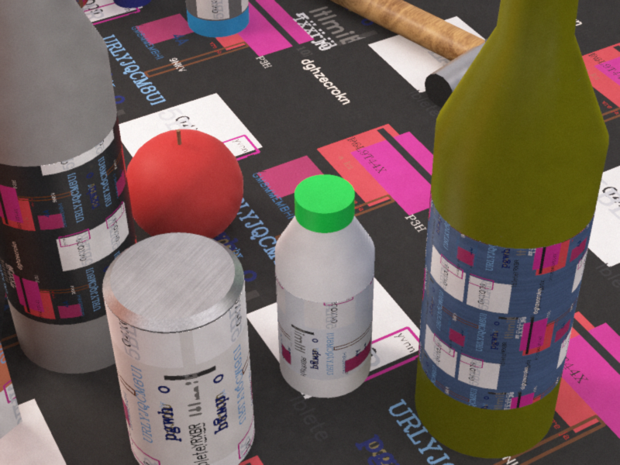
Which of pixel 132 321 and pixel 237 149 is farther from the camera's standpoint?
pixel 237 149

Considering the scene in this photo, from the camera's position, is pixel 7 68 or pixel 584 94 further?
pixel 7 68

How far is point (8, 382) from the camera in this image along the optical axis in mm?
609

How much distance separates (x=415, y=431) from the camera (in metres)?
0.625

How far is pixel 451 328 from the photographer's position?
560mm

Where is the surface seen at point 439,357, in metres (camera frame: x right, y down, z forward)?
(0.064, 0.062, 0.581)

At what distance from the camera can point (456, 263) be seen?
20.95 inches

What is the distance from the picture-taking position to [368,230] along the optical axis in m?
0.746

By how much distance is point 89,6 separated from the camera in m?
0.953

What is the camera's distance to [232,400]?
569mm

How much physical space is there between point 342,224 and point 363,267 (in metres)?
0.029

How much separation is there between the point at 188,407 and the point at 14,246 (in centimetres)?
12.9

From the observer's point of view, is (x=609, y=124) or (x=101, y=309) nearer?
(x=101, y=309)

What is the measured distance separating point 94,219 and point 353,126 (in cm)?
28.2

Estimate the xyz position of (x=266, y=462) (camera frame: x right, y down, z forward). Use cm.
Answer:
(-2.3, 12.1, 61.1)

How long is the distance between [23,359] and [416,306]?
23.1 centimetres

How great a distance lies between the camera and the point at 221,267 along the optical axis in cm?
54.5

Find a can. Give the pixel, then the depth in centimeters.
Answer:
(181, 349), 52.8 centimeters
